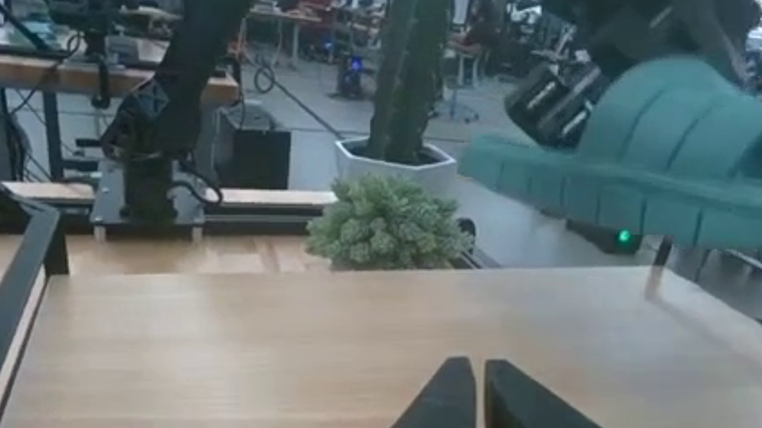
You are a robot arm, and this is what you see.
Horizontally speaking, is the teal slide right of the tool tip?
Yes

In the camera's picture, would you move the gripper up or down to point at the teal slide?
Up

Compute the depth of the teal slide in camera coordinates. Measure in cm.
About 22.5 centimeters

